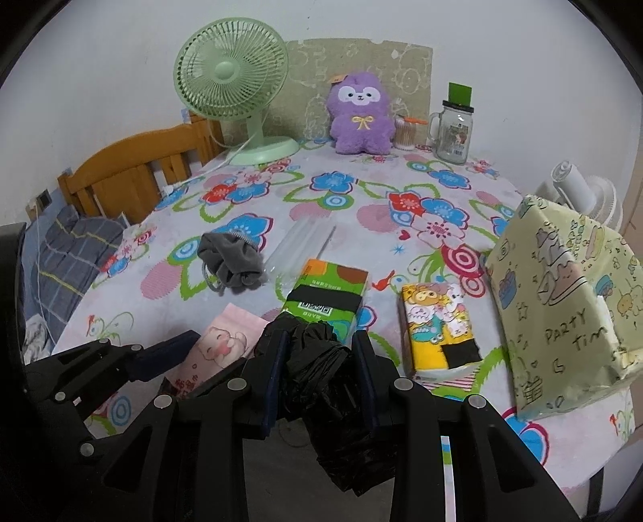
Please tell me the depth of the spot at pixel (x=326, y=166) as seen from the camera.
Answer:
42.4cm
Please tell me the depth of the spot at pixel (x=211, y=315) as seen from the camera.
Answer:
20.2cm
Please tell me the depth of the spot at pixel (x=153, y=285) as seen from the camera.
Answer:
23.1cm
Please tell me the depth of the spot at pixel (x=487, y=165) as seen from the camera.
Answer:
46.3cm
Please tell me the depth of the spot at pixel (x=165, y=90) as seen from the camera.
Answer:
46.3cm
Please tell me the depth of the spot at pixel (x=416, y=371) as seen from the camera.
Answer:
13.7cm
